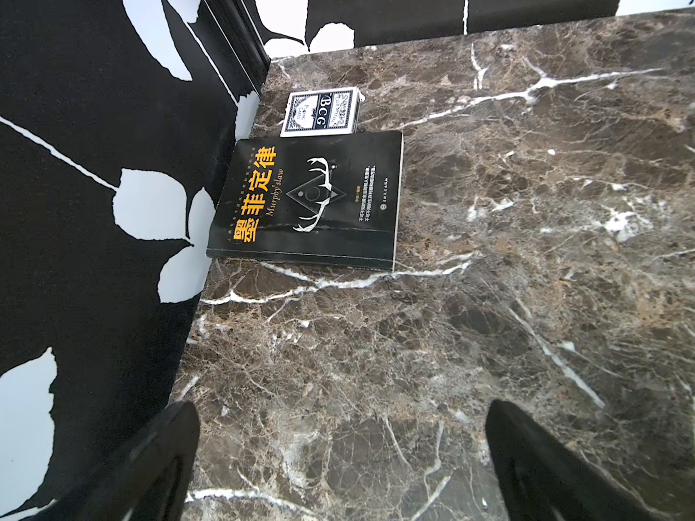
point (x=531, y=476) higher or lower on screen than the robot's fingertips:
Lower
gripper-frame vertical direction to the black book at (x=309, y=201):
Down
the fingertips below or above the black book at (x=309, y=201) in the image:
Below
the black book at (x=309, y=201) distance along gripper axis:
249 mm
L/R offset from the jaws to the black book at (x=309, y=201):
Left by 33 mm
